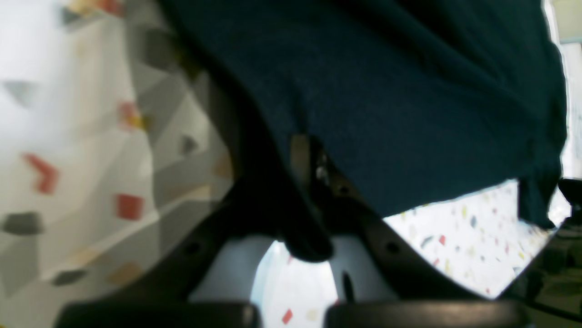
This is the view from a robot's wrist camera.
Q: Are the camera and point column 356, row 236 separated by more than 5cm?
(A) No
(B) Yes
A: B
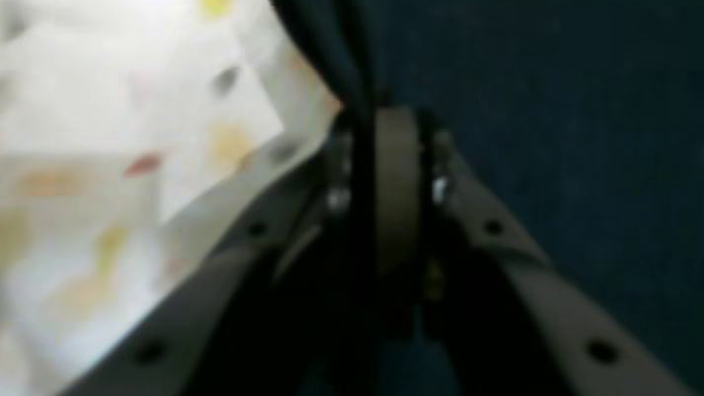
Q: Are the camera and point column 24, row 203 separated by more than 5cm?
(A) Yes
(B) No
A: A
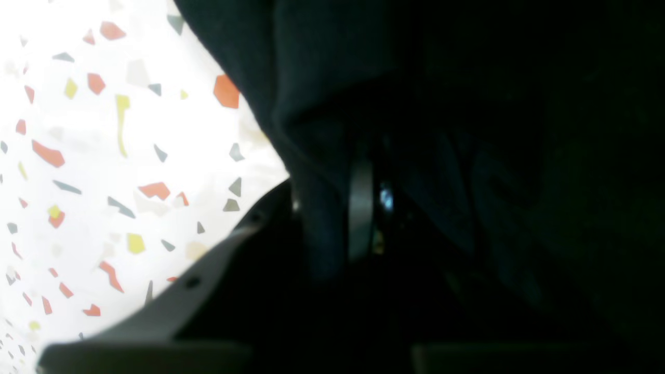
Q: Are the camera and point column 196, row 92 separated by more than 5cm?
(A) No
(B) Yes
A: B
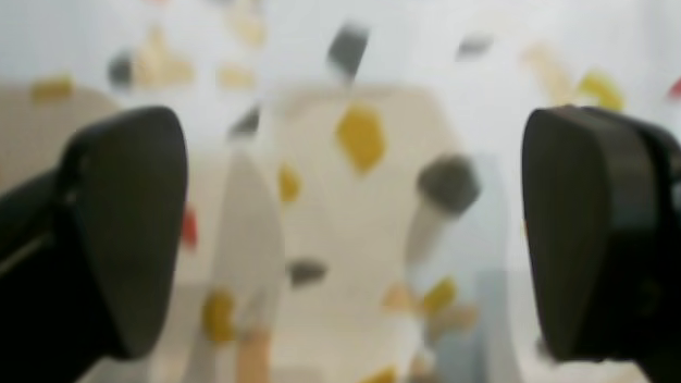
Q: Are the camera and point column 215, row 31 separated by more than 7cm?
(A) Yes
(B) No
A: A
